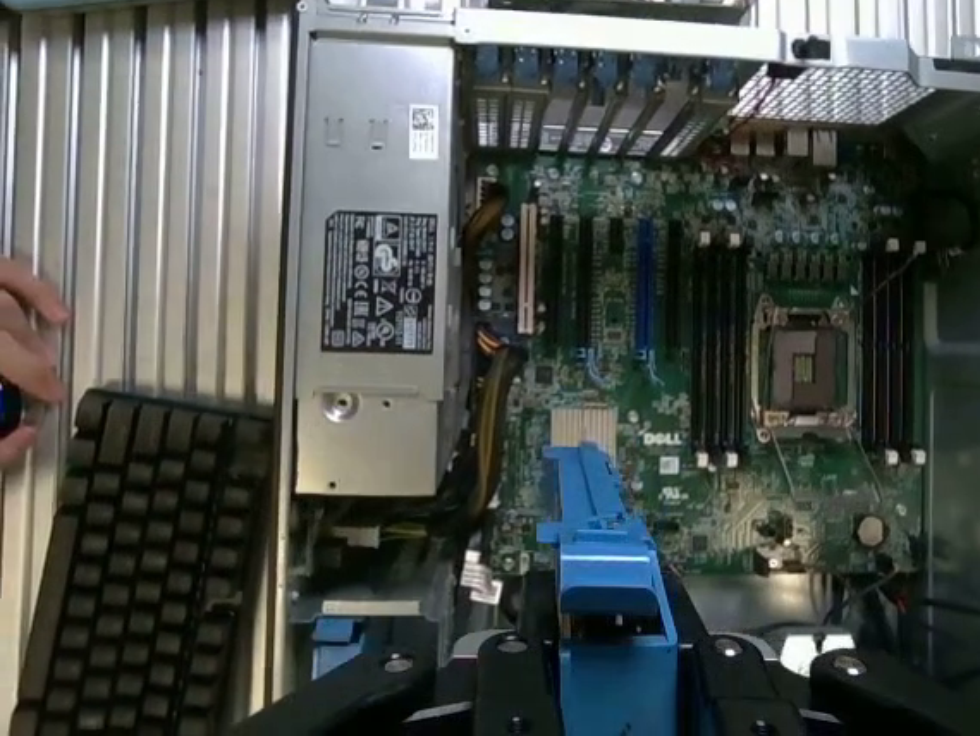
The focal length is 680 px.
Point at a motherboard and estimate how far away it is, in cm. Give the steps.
Position in the image: (721, 343)
Edge pixels: (698, 160), (706, 572)
Span in pixels = sqrt((706 - 698)^2 + (572 - 160)^2) = 412 px
Physical span: about 28.7 cm
Depth = focal length * physical span / span in pixels = 680 * 28.7 / 412 = 47.4 cm
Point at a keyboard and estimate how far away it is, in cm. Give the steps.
Position in the image: (138, 566)
Edge pixels: (48, 556), (241, 592)
Span in pixels = sqrt((241 - 48)^2 + (592 - 556)^2) = 196 px
Physical span: about 12.1 cm
Depth = focal length * physical span / span in pixels = 680 * 12.1 / 196 = 42.0 cm
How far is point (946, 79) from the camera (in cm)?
35.1
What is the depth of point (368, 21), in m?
0.308
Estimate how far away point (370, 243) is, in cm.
30.8
